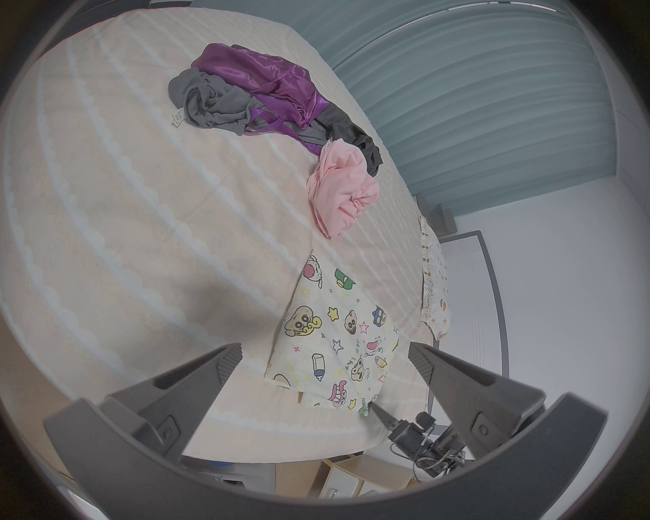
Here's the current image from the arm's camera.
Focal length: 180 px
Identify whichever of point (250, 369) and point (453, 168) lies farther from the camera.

point (453, 168)

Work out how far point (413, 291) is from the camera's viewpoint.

714 mm

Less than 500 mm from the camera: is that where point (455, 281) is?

no

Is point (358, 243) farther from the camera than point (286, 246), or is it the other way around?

point (358, 243)

